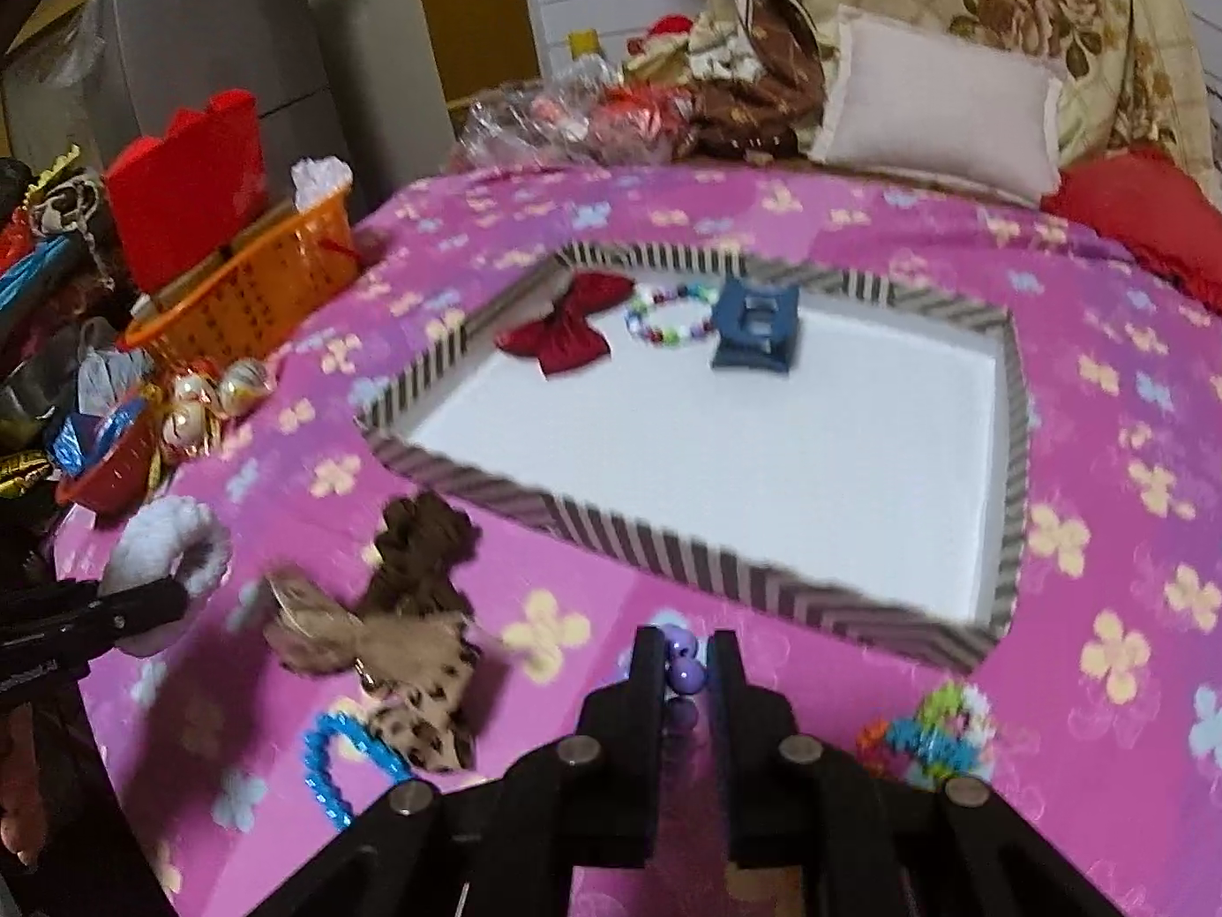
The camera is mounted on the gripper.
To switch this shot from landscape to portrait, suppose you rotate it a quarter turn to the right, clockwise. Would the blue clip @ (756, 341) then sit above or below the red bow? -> below
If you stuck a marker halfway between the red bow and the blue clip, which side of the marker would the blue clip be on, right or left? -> right
